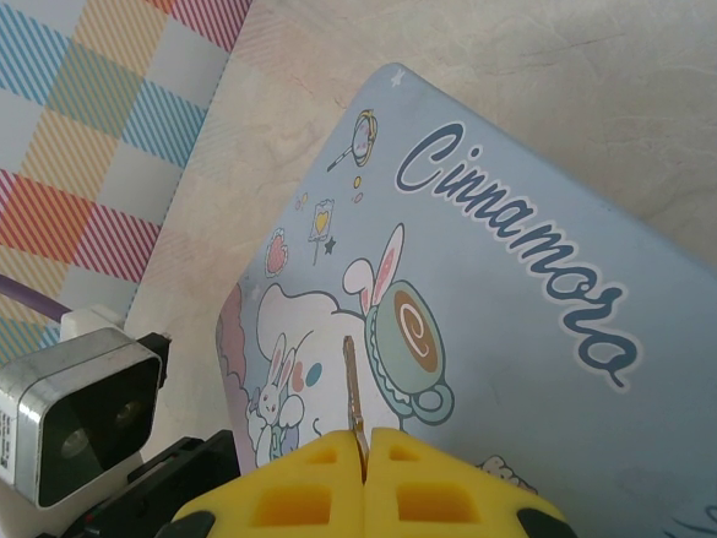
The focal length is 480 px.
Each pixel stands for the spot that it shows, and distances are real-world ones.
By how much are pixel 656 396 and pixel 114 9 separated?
0.72 m

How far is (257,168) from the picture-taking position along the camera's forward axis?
42.5 centimetres

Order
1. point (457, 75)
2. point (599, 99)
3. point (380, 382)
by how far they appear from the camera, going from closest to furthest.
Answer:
point (380, 382)
point (599, 99)
point (457, 75)

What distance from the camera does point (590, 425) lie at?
82mm

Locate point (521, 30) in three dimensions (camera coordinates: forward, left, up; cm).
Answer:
(22.6, -7.6, 11.2)

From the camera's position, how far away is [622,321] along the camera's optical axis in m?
0.08

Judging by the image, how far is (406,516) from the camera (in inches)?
2.81

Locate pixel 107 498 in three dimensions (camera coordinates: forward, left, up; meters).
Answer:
(0.178, 0.095, -0.087)

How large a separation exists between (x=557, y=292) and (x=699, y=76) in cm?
11.8

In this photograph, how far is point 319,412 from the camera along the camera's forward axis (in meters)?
0.13

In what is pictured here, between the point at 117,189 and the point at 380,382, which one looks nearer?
the point at 380,382

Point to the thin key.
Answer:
(352, 391)

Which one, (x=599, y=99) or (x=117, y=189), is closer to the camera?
(x=599, y=99)

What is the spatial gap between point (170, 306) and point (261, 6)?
37.0cm

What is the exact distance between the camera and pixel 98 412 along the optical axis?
14.7 cm

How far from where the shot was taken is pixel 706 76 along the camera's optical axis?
6.09 inches

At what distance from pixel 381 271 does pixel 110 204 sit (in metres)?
0.62

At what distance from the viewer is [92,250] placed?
63.8 centimetres
